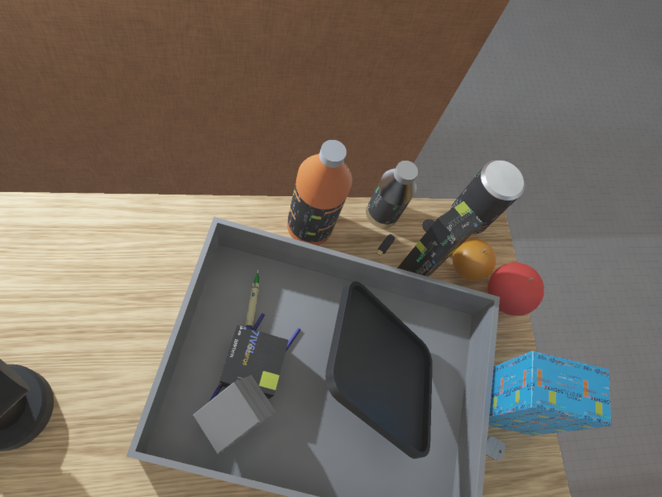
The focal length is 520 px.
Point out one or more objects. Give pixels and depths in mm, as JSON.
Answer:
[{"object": "bottle", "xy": [392, 195], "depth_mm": 720}, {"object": "can", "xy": [492, 191], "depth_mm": 720}, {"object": "tray", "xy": [381, 371], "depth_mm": 635}]

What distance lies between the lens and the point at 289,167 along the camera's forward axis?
1291 millimetres

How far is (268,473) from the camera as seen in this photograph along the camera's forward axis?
0.639 metres

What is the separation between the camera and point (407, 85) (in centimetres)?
104.1

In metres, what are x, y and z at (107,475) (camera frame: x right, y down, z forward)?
(-0.262, 0.266, 0.611)

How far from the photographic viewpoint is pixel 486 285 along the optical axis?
0.798 m

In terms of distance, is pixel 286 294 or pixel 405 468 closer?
pixel 405 468

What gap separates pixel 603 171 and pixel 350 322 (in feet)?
6.105

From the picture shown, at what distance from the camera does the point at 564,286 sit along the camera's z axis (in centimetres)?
185.1

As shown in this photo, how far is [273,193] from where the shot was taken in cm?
140.5

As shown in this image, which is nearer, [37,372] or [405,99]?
[37,372]

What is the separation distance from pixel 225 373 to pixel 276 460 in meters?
0.128

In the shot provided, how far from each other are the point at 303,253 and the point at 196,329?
0.174 metres

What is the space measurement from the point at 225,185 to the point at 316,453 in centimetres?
84.6

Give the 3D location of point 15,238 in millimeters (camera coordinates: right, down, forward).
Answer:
(-425, -14, 700)

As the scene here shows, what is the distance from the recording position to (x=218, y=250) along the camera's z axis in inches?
29.17

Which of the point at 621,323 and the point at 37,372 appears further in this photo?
the point at 621,323

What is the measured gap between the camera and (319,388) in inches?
27.17
